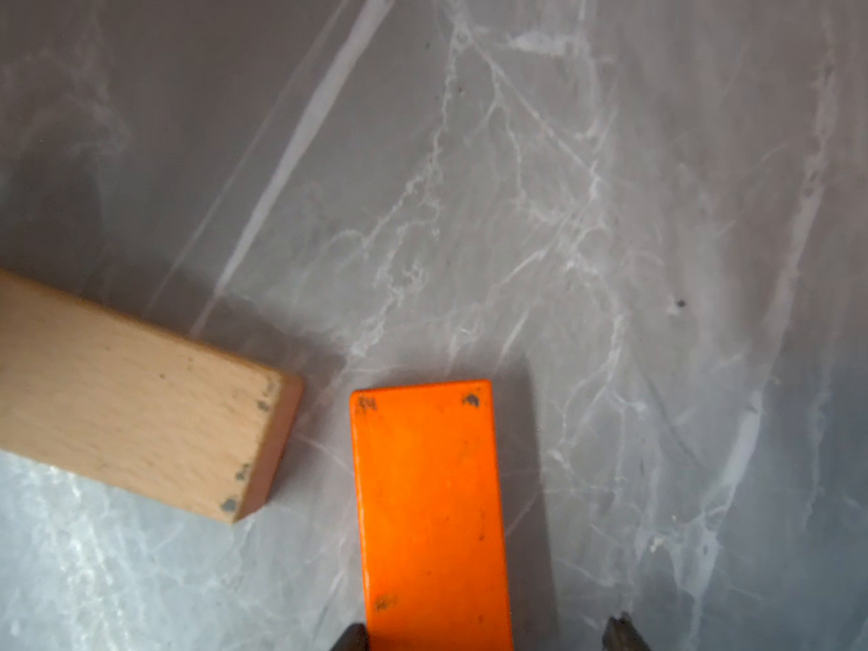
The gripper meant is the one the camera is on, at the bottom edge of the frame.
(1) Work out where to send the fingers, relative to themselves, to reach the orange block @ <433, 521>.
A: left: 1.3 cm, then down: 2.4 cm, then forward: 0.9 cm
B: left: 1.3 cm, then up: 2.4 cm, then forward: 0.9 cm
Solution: B
